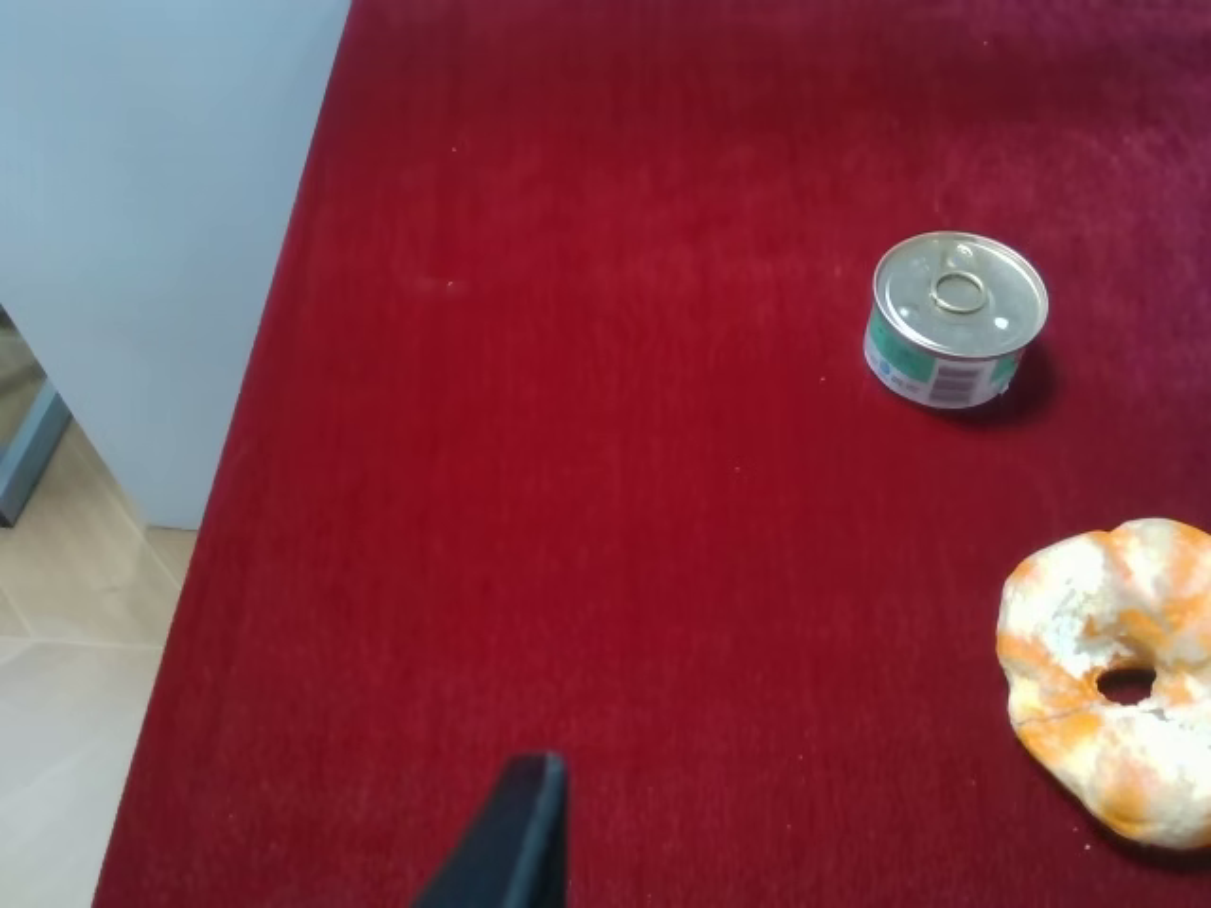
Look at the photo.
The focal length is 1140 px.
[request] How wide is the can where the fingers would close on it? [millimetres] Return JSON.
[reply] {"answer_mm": 62}
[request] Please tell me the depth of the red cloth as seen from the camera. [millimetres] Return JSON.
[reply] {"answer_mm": 433}
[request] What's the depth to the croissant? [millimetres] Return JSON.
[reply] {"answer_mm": 380}
